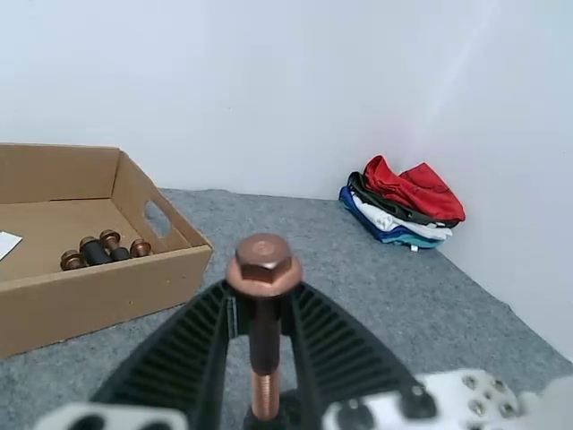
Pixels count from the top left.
Which is the closer of the two, the spot at pixel (303, 59) or the copper bolt at (262, 267)?
copper bolt at (262, 267)
Please verify whether the lens is less than 0.3 meters from the spot at pixel (156, 14). (yes/no)
No
which is deeper the spot at pixel (264, 367) or the spot at pixel (443, 307)
spot at pixel (443, 307)
Guess how far the spot at pixel (322, 251) is from the lens. I need it in m. A rough figure will do. Digits only.
0.58
How far back from the lens is the spot at pixel (438, 167)? I need it in m. A rough figure will do. Digits only.
0.77
camera to the spot at pixel (433, 220) distance pls
I need it in m. A rough figure will do. Digits only.
0.70
Measure the copper bolt at (262, 267) to the spot at pixel (303, 59), straight line. I need it in m. A rough figure will do. Digits only.
0.52
